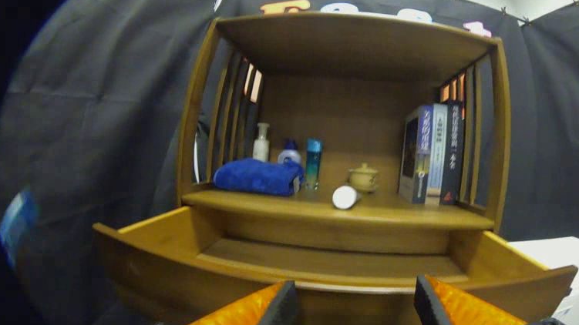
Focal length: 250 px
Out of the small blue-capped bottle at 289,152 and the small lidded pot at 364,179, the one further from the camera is the small blue-capped bottle.
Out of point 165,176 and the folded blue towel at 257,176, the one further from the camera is point 165,176.
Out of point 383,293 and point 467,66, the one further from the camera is point 467,66.
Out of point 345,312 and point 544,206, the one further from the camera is point 544,206.
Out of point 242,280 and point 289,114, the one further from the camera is point 289,114.
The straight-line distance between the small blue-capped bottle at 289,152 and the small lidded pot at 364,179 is 0.232 m.
